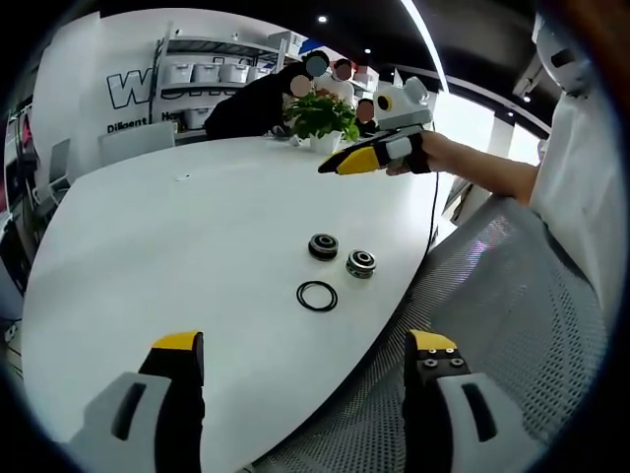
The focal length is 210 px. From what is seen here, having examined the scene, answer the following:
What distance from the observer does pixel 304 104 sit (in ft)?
2.661

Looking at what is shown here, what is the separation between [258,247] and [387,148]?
0.218m

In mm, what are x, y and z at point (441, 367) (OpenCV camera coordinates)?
(57, 56, 65)

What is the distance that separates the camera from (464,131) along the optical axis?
3662 mm

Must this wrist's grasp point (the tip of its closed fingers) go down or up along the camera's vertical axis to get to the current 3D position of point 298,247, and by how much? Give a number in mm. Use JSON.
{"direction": "up", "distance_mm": 46}

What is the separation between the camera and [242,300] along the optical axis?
215 mm

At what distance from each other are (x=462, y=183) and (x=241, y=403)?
103.7 centimetres

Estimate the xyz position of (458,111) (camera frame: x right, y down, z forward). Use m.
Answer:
(3.791, -3.277, 3.557)

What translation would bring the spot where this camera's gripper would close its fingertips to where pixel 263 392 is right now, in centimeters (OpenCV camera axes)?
(-4.3, 6.9, 2.1)

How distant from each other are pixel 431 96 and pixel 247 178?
19.666 ft

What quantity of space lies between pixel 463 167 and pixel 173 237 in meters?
0.463

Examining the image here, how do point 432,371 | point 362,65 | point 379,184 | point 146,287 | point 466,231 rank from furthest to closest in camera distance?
point 362,65 > point 379,184 > point 466,231 > point 146,287 > point 432,371

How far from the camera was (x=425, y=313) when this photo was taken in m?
0.224

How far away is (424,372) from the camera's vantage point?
64 millimetres

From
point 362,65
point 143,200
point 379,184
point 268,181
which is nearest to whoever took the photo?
point 143,200

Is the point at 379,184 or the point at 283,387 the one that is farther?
the point at 379,184

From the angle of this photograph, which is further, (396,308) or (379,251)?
(379,251)

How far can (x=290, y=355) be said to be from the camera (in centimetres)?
17.1

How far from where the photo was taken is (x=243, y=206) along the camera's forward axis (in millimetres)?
392

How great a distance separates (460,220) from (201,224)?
3.581 feet

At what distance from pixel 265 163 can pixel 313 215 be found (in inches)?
15.24

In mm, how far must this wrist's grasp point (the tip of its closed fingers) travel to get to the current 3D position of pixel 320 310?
106

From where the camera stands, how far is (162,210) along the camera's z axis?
338 millimetres

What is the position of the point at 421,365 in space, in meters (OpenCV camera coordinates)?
(0.049, 0.055, 0.070)

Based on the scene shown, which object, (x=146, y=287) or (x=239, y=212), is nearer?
(x=146, y=287)

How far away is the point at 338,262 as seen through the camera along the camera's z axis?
29.4cm

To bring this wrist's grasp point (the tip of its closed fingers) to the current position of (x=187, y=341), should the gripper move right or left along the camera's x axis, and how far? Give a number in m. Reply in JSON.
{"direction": "left", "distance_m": 0.067}
